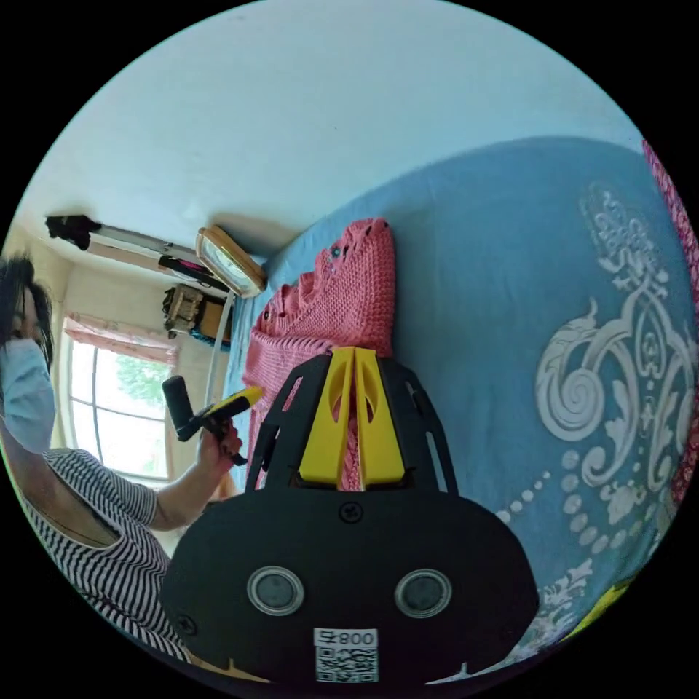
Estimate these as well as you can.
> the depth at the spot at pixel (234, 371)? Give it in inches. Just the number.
40.1
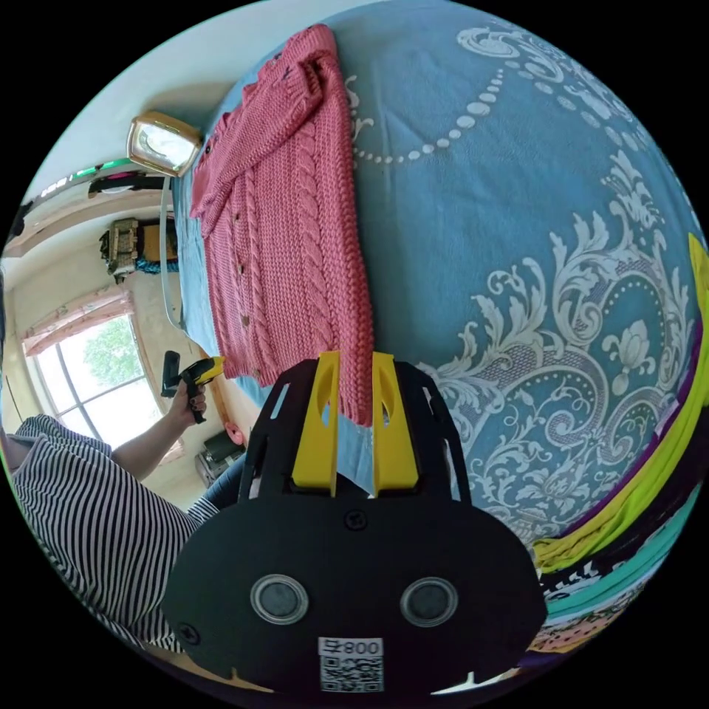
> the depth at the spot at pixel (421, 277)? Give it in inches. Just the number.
7.2
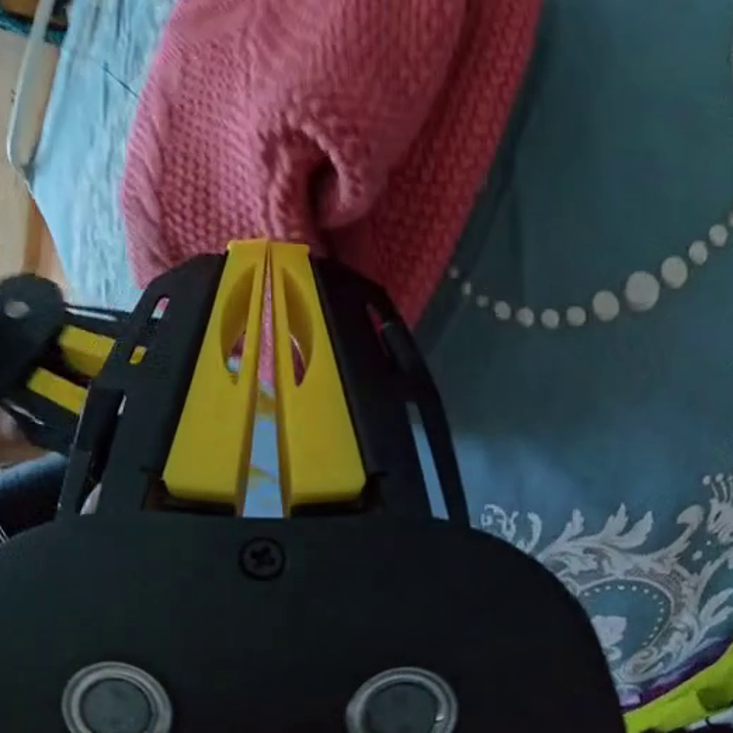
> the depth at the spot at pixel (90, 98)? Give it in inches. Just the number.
21.8
